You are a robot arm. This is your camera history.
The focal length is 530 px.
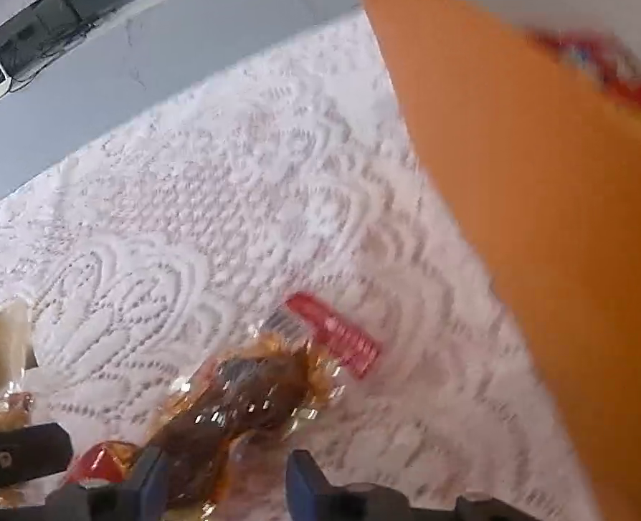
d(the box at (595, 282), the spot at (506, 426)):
7.7 cm
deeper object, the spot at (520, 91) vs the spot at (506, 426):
the spot at (506, 426)
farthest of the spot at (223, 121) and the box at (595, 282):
the spot at (223, 121)
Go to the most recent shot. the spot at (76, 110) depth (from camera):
150.0 cm
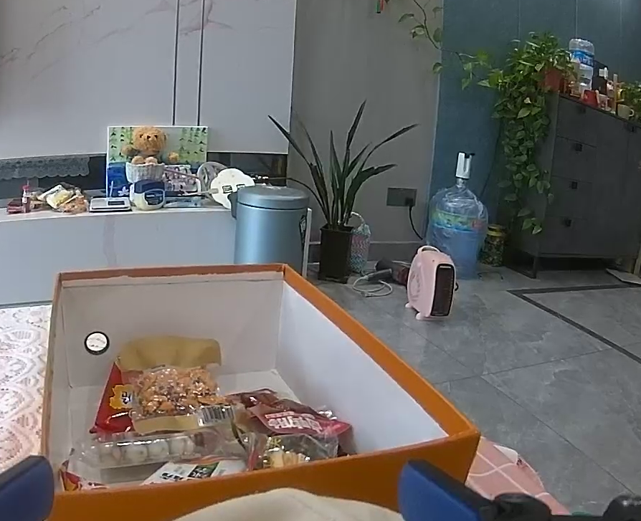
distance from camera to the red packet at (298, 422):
38.1 cm
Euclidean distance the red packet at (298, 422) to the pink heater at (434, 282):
153.1 cm
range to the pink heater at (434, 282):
185.4 cm
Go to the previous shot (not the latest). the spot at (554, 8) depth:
23.0 cm
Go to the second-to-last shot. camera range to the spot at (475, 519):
8.1 cm
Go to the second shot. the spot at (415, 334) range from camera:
177.9 cm
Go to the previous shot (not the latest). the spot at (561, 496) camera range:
14.0 cm
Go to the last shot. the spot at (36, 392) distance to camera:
43.0 cm
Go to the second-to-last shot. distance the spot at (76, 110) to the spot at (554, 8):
156.9 cm
